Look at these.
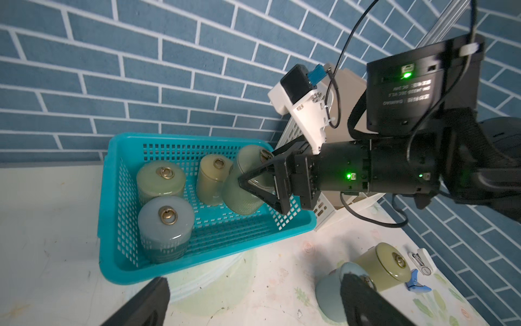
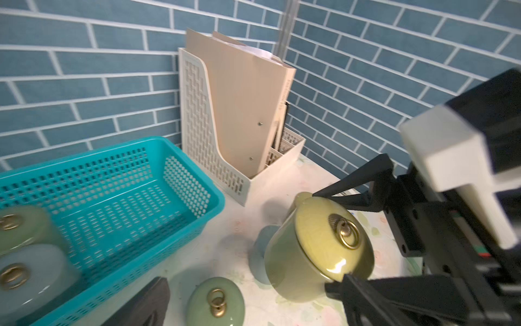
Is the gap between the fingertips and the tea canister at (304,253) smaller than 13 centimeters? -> yes
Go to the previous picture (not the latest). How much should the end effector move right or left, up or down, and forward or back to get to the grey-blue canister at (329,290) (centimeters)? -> right by 14.3 / down by 25.2 / forward by 15.4
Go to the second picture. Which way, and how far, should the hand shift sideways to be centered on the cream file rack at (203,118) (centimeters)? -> left by 12.7
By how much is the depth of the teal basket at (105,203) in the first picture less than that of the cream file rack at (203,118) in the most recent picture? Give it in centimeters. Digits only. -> 19.6
